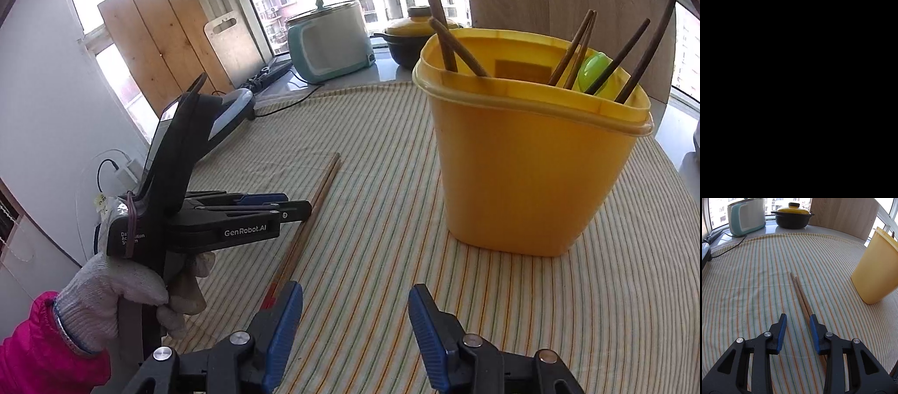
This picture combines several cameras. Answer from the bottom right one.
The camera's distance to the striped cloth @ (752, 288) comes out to 6 inches.
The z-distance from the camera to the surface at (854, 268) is 9 inches.
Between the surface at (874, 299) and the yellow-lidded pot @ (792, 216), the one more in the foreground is the surface at (874, 299).
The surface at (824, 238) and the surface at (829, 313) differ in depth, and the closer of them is the surface at (829, 313).
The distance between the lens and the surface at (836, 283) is 7 inches.
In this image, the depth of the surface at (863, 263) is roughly 6 inches.
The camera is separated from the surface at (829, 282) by 7 inches.
